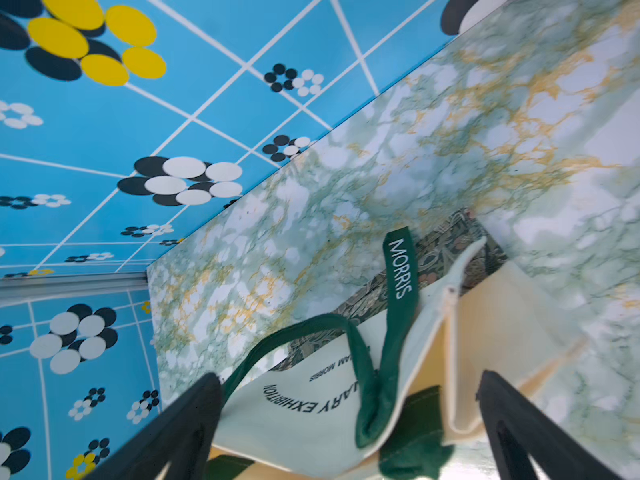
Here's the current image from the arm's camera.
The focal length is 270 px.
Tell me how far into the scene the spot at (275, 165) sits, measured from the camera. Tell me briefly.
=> Approximately 47.6 centimetres.
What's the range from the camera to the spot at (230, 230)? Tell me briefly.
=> About 53.6 centimetres from the camera.
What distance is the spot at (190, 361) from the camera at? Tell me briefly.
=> Approximately 59.0 centimetres.
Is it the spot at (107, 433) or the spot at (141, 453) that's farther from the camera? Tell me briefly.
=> That's the spot at (107, 433).
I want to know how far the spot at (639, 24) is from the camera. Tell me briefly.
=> I'd estimate 21.7 centimetres.
